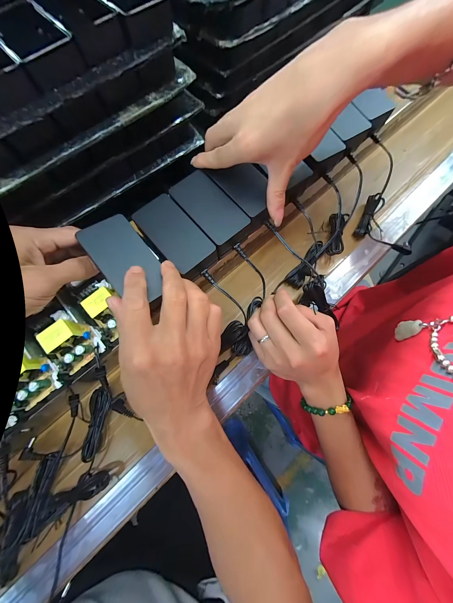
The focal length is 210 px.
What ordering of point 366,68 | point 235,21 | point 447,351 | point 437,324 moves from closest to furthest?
1. point 366,68
2. point 447,351
3. point 437,324
4. point 235,21

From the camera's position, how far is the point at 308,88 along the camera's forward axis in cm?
14.6

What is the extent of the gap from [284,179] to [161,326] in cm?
18.3

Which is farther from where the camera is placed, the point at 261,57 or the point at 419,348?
the point at 261,57

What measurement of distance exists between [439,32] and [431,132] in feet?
1.126

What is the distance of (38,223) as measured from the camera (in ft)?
0.818

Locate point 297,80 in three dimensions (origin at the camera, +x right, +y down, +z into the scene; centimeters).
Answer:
(5.0, -15.5, 14.6)

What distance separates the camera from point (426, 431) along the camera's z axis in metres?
0.148

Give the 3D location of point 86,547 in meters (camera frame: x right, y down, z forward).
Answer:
(-0.141, 0.248, 0.210)

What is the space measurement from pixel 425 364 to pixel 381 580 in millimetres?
178

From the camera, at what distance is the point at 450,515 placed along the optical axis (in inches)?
4.83

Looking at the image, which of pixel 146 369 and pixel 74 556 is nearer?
pixel 146 369

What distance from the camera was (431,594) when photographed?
145 mm

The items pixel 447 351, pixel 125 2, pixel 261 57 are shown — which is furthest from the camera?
pixel 261 57

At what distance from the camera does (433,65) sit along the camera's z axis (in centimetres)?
16.4

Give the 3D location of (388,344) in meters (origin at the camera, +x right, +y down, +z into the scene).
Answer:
(0.190, 0.051, 0.244)

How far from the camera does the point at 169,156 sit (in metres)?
0.295

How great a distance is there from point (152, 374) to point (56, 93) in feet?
0.880

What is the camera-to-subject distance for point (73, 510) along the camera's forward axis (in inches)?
8.81

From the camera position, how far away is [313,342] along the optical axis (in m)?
0.196

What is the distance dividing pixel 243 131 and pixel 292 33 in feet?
1.100

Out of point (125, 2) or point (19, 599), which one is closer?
point (19, 599)

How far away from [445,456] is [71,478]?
345 millimetres
